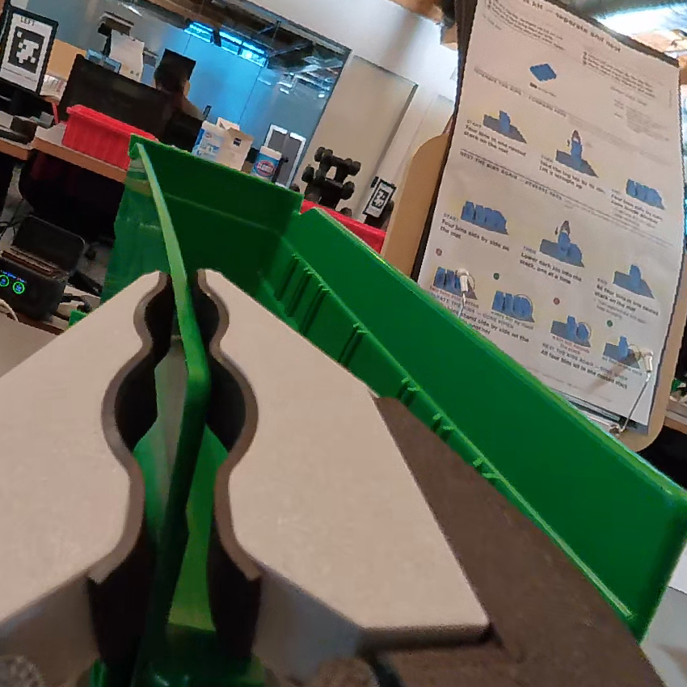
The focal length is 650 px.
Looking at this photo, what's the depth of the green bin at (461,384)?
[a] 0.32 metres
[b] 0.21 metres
[b] 0.21 metres
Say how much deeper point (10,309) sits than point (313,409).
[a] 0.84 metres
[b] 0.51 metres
[b] 0.51 metres
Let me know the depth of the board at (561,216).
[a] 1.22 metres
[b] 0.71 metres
[b] 0.71 metres
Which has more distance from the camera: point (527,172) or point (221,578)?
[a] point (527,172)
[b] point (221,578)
[a] point (527,172)
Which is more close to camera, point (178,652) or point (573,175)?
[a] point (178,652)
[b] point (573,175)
[a] point (178,652)
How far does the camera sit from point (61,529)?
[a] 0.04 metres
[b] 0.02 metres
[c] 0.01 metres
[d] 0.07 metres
[d] 0.07 metres
